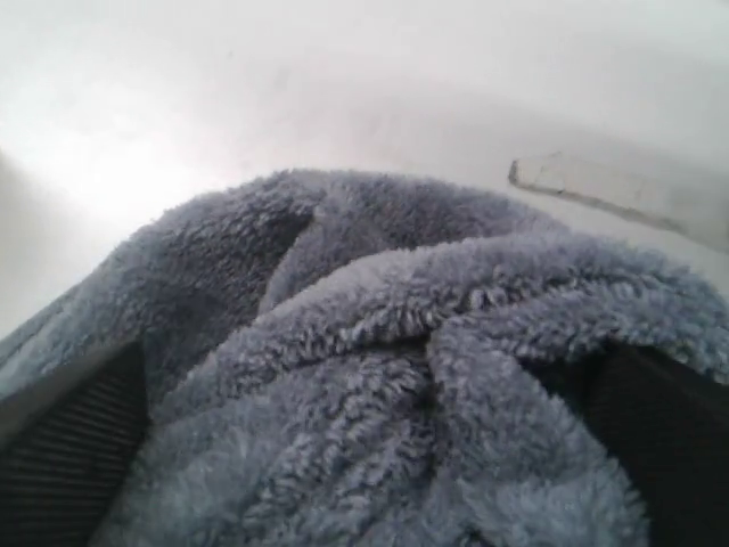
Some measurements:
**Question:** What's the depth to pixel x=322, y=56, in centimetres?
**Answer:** 24.0

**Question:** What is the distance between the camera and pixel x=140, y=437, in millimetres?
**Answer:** 107

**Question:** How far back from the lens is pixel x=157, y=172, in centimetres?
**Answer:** 21.7

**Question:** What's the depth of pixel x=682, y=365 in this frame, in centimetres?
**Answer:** 9.4

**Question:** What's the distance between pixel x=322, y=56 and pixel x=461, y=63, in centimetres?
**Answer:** 6.0

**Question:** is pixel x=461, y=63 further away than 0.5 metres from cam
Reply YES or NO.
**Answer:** NO.

